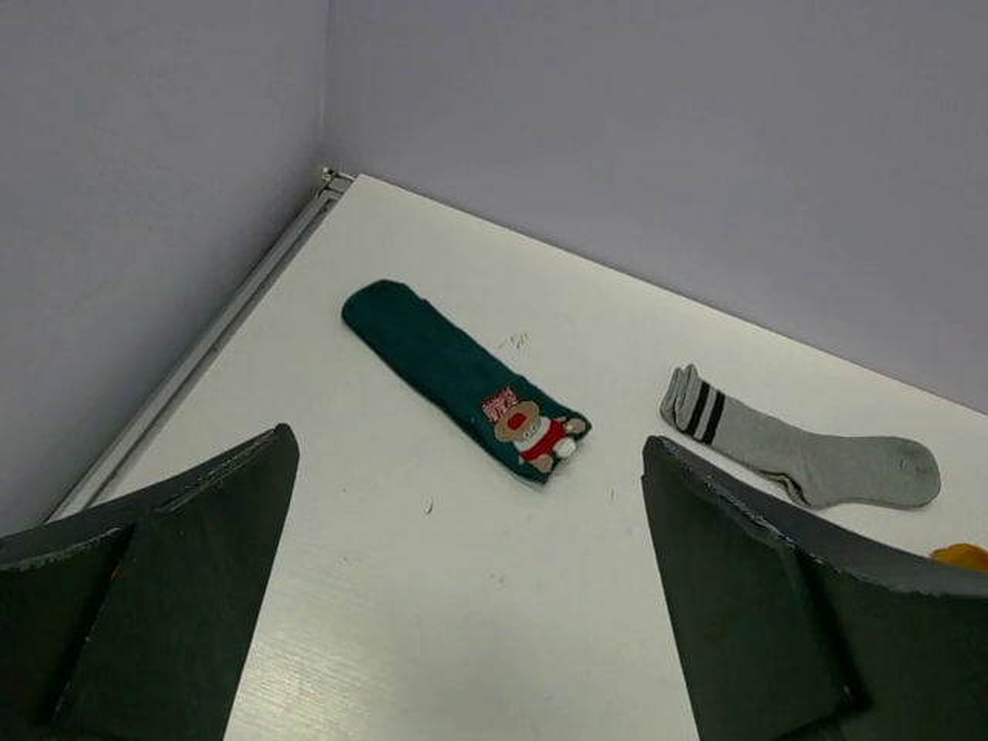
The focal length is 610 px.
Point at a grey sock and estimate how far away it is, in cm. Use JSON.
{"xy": [825, 470], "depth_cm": 61.6}
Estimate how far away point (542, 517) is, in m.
0.510
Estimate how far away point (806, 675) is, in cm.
7.2
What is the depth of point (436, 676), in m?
0.414
